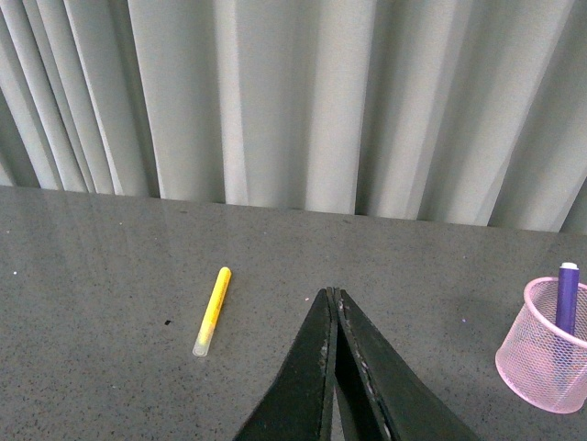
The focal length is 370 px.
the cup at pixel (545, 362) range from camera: 32.6 cm.
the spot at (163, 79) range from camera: 54.1 cm.
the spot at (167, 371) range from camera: 36.1 cm.
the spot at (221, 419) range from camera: 32.2 cm.
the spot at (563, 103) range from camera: 54.2 cm.
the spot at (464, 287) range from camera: 49.6 cm.
